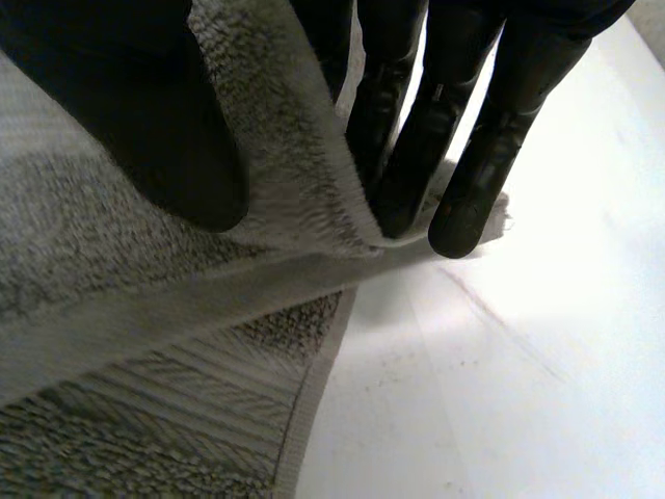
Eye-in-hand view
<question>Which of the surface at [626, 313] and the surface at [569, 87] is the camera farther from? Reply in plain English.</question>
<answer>For the surface at [626, 313] versus the surface at [569, 87], the deeper object is the surface at [569, 87].</answer>
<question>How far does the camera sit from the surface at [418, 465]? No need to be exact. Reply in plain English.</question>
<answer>The surface at [418, 465] has a depth from the camera of 146 millimeters.</answer>
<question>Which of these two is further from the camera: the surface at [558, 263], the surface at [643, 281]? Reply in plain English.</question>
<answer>Of the surface at [558, 263] and the surface at [643, 281], the one farther from the camera is the surface at [643, 281].</answer>
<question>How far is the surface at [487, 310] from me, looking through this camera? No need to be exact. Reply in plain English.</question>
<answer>The distance from the camera to the surface at [487, 310] is 193 millimeters.</answer>
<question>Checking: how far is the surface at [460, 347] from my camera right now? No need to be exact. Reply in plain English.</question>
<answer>From where the picture was taken, the surface at [460, 347] is about 176 millimeters away.</answer>
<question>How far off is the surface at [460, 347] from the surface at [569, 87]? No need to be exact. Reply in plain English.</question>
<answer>The surface at [569, 87] and the surface at [460, 347] are 294 millimeters apart.</answer>
